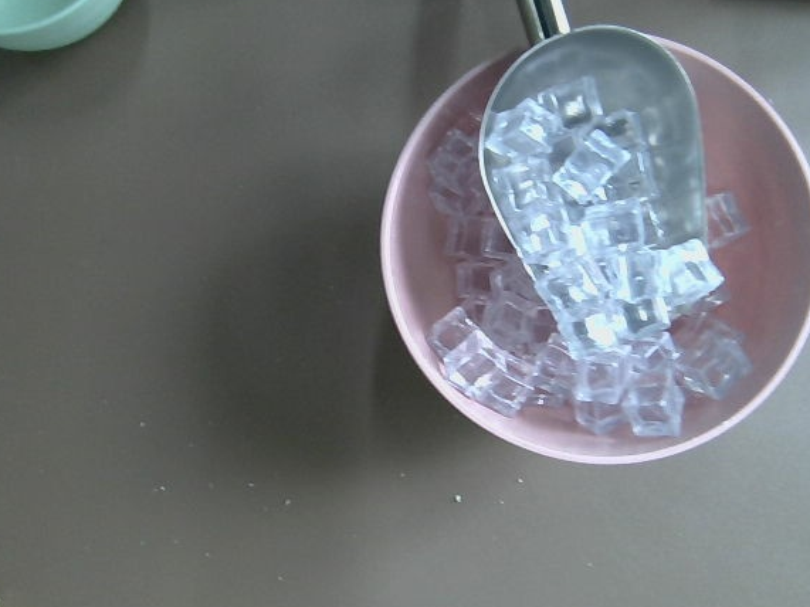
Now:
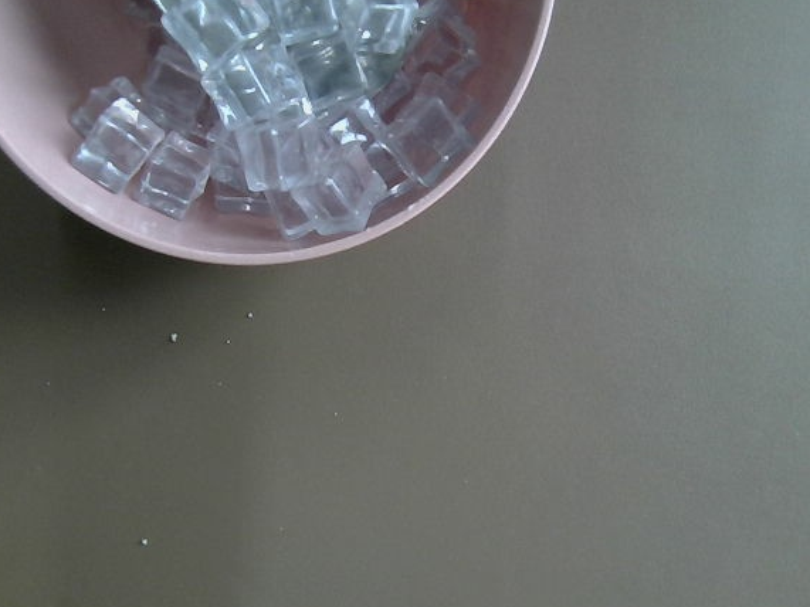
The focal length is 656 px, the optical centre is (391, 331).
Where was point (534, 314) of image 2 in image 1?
[750, 483]
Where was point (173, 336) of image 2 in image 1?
[457, 497]
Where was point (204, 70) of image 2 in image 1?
[559, 317]
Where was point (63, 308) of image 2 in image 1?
[369, 473]
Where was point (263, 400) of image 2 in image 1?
[529, 552]
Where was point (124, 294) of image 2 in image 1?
[418, 462]
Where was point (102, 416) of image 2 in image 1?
[397, 563]
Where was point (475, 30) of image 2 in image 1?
[721, 275]
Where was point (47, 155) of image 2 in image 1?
[441, 376]
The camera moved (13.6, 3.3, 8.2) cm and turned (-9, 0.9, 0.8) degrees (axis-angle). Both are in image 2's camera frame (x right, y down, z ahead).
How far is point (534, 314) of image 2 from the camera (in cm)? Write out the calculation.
In image 1: (750, 483)
Lens distortion: small
With the camera's turn undone = (750, 483) rotated by (9, -0.9, -0.8) degrees = (730, 372)
Shift in x = 730 - 534 = 196 px
Pixels from centre = 730 - 391 = 339 px
Depth = (focal length × move right - pixels from centre × move ahead) / shift = (656 × 13.6 - 339 × 8.2) / 196 = (8921.6 - 2779.8) / 196 = 6141.8 / 196 = 31.3 cm
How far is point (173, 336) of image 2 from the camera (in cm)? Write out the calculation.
In image 1: (457, 497)
Lens distortion: small
With the camera's turn undone = (457, 497) rotated by (9, -0.9, -0.8) degrees = (447, 390)
Shift in x = 447 - 173 = 274 px
Pixels from centre = 447 - 391 = 56 px
Depth = (focal length × move right - pixels from centre × move ahead) / shift = (656 × 13.6 - 56 × 8.2) / 274 = (8921.6 - 459.2) / 274 = 8462.4 / 274 = 30.9 cm
